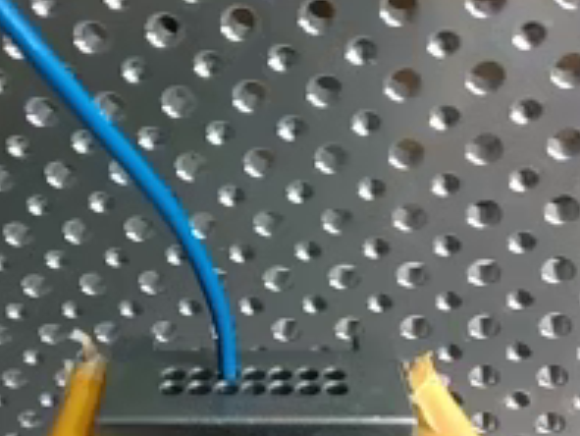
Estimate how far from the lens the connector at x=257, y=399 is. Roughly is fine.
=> roughly 12cm
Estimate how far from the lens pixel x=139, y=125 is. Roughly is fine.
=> roughly 25cm
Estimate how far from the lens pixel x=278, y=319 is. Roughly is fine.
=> roughly 28cm
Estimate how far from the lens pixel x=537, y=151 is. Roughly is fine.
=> roughly 24cm
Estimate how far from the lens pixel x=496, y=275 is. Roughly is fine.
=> roughly 26cm
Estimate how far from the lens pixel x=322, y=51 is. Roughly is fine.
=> roughly 23cm
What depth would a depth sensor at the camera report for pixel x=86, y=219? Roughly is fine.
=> roughly 27cm
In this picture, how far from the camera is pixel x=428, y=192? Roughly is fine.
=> roughly 25cm
